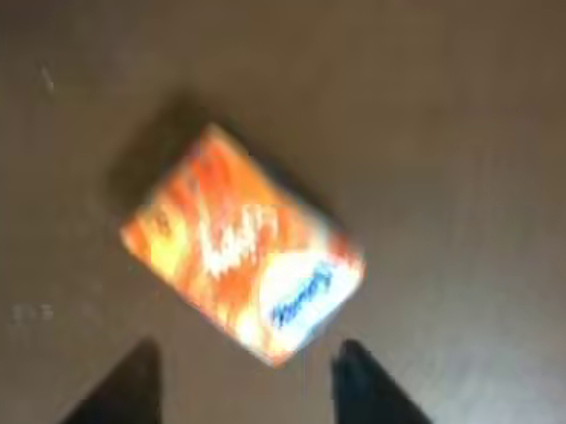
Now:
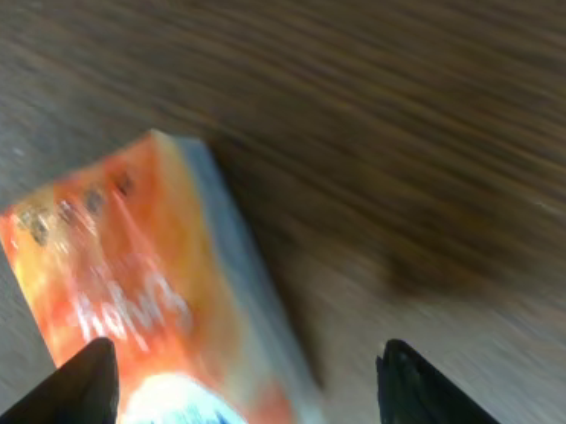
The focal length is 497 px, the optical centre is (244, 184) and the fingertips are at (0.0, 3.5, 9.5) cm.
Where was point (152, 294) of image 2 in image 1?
[248, 226]
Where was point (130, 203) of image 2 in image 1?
[215, 177]
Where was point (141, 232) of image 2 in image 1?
[229, 191]
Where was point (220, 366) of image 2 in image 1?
[304, 239]
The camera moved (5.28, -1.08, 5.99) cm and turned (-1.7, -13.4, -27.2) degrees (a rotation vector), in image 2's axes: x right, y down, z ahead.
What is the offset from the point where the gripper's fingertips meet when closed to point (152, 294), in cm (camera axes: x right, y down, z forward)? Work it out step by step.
Match in image 1: (248, 226)
Lens distortion: small
Corrected for the turn = (248, 226) rotated by (1.7, 13.4, 27.2) degrees = (345, 237)
Parallax in x = 345 - 152 = 193 px
Pixels from centre = 345 - 244 = 101 px
Depth = (focal length * move right - pixels from centre * move ahead) / parallax = (497 * 5.28 - 101 * 5.99) / 193 = (2624.16 - 604.99) / 193 = 2019.17 / 193 = 10.5 cm
Right of the camera = (x - centre x) * depth / focal length = (152 - 244) * 10.5 / 497 = -1.9 cm
Down from the camera = (y - centre y) * depth / focal length = (294 - 184) * 10.5 / 497 = 2.3 cm
Offset = (right, down, depth) - fingertips = (-1.9, 2.3, 10.5) - (0.0, 3.5, 9.5) = (-1.9, -1.2, 1.0) cm
Between the fingers? maybe
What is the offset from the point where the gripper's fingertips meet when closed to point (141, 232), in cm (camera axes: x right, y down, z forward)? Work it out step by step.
Match in image 1: (229, 191)
Lens distortion: small
Corrected for the turn = (229, 191) rotated by (1.7, 13.4, 27.2) degrees = (344, 197)
Parallax in x = 344 - 141 = 203 px
Pixels from centre = 344 - 244 = 100 px
Depth = (focal length * move right - pixels from centre * move ahead) / parallax = (497 * 5.28 - 100 * 5.99) / 203 = (2624.16 - 599) / 203 = 2025.16 / 203 = 10.0 cm
Right of the camera = (x - centre x) * depth / focal length = (141 - 244) * 10.0 / 497 = -2.1 cm
Down from the camera = (y - centre y) * depth / focal length = (232 - 184) * 10.0 / 497 = 1.0 cm
Offset = (right, down, depth) - fingertips = (-2.1, 1.0, 10.0) - (0.0, 3.5, 9.5) = (-2.1, -2.5, 0.5) cm
Between the fingers? no
